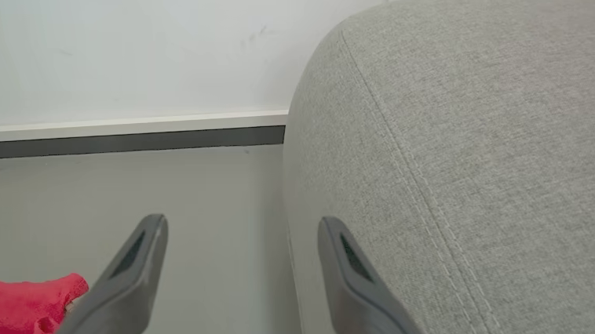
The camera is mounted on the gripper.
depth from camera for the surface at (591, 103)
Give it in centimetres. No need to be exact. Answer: 20
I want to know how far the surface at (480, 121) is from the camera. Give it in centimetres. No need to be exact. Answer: 21
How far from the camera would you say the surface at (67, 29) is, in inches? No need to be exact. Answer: 21
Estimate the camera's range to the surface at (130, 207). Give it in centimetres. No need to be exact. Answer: 59
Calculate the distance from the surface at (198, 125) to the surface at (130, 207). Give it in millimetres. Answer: 181
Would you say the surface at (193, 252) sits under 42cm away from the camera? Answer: no
